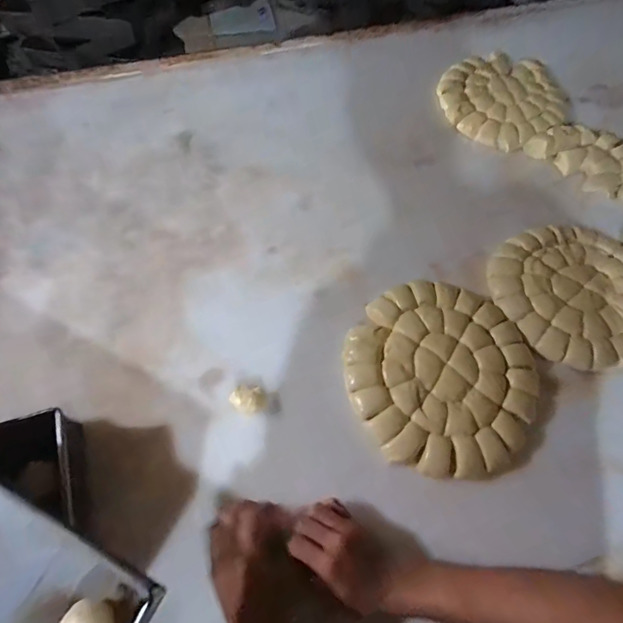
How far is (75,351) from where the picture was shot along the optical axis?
0.60 m

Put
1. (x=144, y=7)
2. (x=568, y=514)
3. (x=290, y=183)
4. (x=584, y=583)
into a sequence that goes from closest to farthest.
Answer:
1. (x=584, y=583)
2. (x=568, y=514)
3. (x=290, y=183)
4. (x=144, y=7)

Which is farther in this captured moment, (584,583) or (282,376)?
(282,376)

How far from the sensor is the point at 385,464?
53.5 centimetres

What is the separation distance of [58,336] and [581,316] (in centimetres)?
79.1

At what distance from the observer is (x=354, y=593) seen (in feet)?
1.40

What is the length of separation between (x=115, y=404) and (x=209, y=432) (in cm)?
14.5

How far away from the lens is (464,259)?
702 millimetres

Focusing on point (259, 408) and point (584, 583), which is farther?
point (259, 408)

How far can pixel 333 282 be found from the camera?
26.35 inches

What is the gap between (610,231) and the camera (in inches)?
29.11

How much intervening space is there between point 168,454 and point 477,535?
389mm

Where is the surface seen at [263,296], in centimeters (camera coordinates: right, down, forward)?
(-7.7, -2.4, 65.5)

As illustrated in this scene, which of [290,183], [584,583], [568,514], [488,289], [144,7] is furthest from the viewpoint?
[144,7]

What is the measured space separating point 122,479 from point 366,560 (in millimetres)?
292

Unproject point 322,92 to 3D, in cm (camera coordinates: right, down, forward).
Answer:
(2.4, -48.5, 89.7)

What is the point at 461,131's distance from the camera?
838 millimetres

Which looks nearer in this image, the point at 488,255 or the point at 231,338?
the point at 231,338

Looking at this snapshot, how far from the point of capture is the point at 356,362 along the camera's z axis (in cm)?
59.0

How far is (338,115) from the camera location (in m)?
0.86

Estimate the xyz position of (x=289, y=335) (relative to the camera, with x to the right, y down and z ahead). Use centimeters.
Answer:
(-3.3, 3.6, 61.9)

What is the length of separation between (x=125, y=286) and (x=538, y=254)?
26.70 inches

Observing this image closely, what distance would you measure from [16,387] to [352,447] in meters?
0.47
